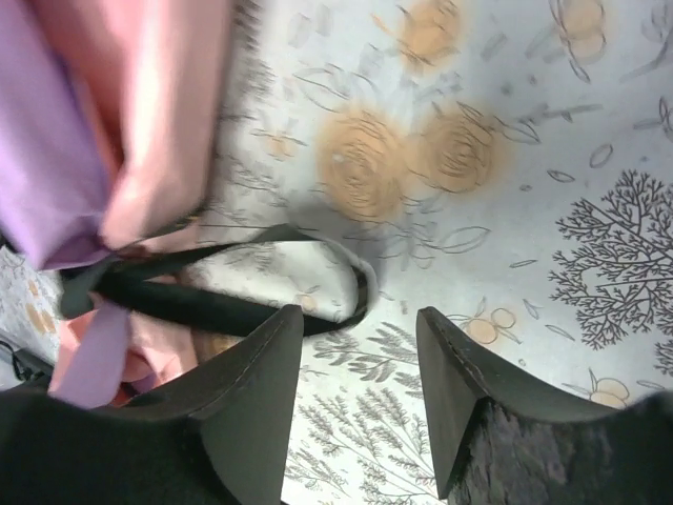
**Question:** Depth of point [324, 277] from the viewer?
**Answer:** Approximately 0.213 metres

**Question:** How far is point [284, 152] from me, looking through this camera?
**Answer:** Approximately 0.201 metres

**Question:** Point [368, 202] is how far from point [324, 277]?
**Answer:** Approximately 0.048 metres

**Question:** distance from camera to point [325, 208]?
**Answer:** Approximately 0.198 metres

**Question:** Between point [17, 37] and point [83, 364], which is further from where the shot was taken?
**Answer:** Point [83, 364]

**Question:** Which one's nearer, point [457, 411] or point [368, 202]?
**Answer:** Point [457, 411]

